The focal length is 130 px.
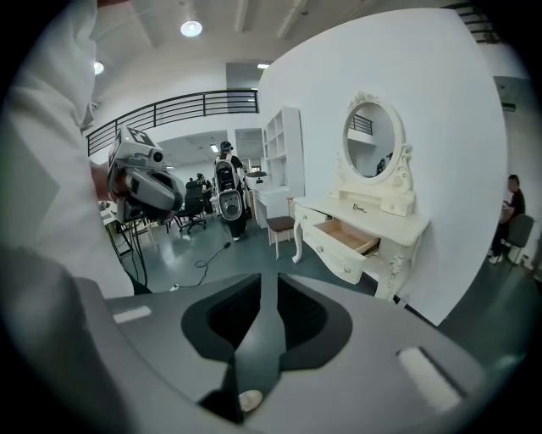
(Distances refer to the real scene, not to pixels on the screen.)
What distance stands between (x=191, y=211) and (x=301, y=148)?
2.65 meters

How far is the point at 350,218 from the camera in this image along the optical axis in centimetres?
66.1

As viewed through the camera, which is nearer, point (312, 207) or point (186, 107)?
point (312, 207)

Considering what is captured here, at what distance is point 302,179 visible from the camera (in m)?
1.82

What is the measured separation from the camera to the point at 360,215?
670 millimetres

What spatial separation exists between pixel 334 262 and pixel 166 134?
4683 millimetres

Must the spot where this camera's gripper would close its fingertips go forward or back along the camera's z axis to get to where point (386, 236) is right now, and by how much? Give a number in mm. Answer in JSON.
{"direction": "forward", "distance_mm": 335}

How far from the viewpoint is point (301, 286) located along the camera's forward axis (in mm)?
80

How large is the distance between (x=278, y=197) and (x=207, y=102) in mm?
3749

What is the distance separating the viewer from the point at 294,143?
1641 mm

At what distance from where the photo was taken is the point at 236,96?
9.749 ft

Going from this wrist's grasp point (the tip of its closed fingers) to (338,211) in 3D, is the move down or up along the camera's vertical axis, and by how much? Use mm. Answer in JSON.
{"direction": "up", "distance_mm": 65}

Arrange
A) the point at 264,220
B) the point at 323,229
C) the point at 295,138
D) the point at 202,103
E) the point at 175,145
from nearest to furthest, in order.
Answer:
the point at 323,229 < the point at 295,138 < the point at 264,220 < the point at 202,103 < the point at 175,145

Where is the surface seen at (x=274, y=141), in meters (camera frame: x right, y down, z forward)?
(0.072, -1.246, 2.040)

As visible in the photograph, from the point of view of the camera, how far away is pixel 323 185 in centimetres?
143.6

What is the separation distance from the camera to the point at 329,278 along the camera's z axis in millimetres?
1174

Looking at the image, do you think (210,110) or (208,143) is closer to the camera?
(210,110)

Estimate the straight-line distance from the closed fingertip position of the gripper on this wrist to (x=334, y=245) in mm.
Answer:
487

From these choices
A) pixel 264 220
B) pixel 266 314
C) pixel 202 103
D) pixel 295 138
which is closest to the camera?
pixel 266 314

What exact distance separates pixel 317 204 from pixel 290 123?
1303 mm

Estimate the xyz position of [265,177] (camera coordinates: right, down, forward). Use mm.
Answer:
(-124, -865, 3031)

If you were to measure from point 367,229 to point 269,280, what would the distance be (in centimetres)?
107.1

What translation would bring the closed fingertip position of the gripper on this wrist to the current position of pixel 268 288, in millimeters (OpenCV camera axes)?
(-18, 690, 1050)

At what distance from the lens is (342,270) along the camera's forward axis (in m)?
0.43

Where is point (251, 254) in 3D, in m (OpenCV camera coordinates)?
(-0.258, 0.573, 1.713)

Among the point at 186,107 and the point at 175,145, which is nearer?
the point at 186,107

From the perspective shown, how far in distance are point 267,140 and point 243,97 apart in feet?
7.90
